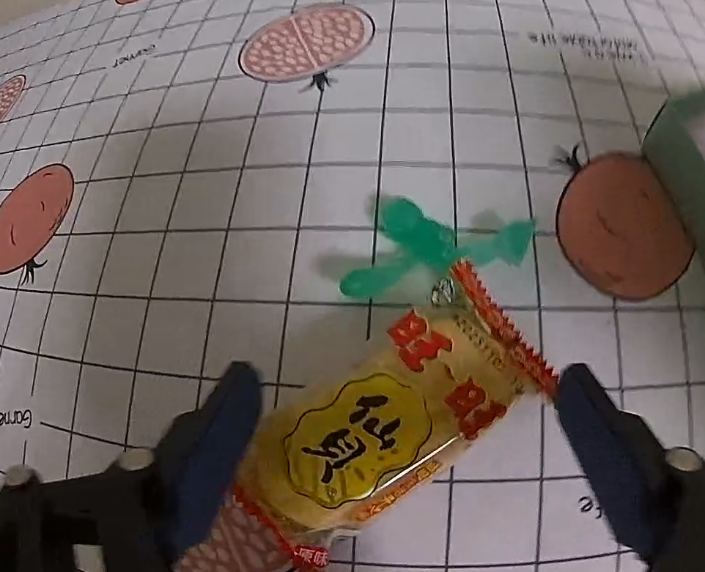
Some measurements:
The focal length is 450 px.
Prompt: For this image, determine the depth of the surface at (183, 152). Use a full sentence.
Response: In camera coordinates, the surface at (183, 152) has a depth of 19.1 cm.

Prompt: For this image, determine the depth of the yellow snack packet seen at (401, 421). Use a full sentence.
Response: In camera coordinates, the yellow snack packet seen at (401, 421) has a depth of 11.4 cm.

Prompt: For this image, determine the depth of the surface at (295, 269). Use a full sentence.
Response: In camera coordinates, the surface at (295, 269) has a depth of 16.3 cm.

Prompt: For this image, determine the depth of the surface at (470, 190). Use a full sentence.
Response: In camera coordinates, the surface at (470, 190) has a depth of 16.5 cm.

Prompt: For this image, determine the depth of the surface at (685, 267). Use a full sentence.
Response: In camera coordinates, the surface at (685, 267) has a depth of 14.2 cm.

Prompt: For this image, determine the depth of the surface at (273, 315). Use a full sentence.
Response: In camera coordinates, the surface at (273, 315) has a depth of 15.8 cm.

